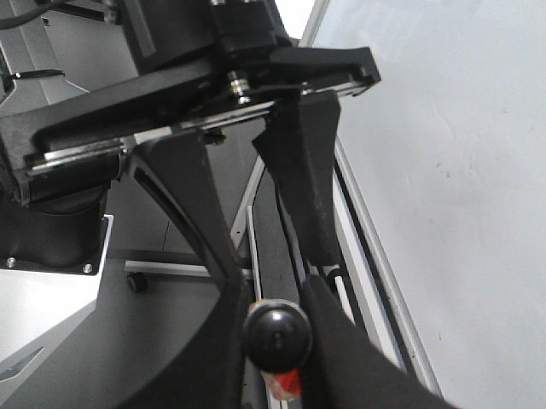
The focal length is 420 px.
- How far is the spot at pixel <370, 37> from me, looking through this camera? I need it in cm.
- 54.5 centimetres
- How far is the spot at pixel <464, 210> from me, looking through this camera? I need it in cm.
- 35.0 centimetres
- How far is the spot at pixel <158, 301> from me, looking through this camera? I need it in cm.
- 125.2 centimetres
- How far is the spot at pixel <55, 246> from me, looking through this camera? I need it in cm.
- 39.9 centimetres
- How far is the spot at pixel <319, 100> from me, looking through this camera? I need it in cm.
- 16.9 centimetres
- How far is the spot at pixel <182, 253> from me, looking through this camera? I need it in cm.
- 123.8 centimetres
